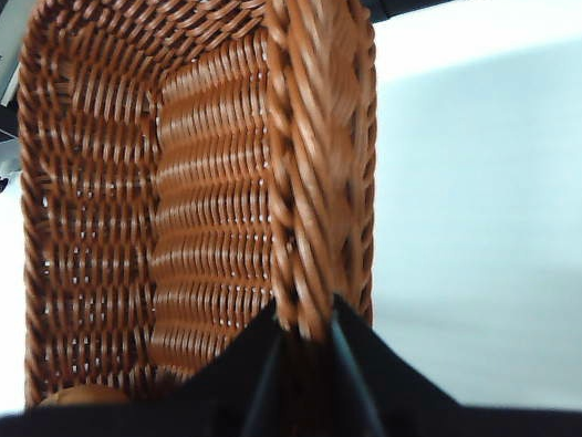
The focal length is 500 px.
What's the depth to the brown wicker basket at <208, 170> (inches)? Around 9.1 in.
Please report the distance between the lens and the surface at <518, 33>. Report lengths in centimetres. Around 37.3 cm.
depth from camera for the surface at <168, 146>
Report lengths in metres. Around 0.258 m.
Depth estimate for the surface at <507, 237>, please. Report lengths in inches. Around 12.5 in.
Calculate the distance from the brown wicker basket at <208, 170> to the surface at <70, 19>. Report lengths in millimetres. Around 94 mm.
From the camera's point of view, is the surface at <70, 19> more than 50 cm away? No.
